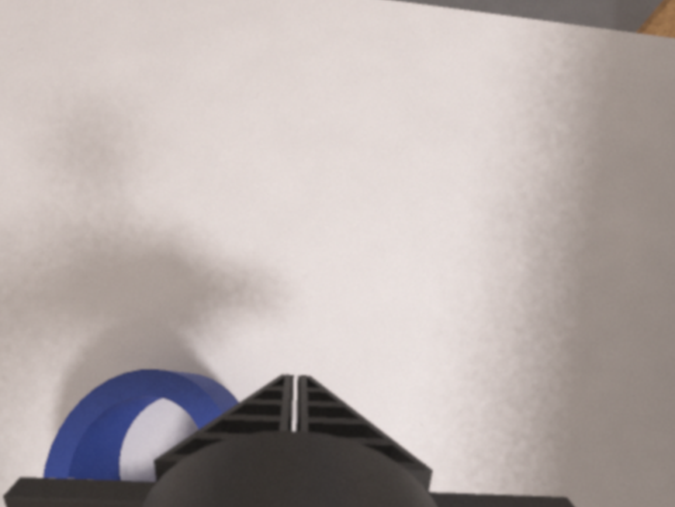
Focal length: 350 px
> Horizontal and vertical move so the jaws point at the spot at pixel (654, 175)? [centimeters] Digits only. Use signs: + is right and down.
[25.8, -7.2]
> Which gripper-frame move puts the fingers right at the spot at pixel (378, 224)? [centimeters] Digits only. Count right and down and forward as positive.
[6.0, -3.6, 15.4]
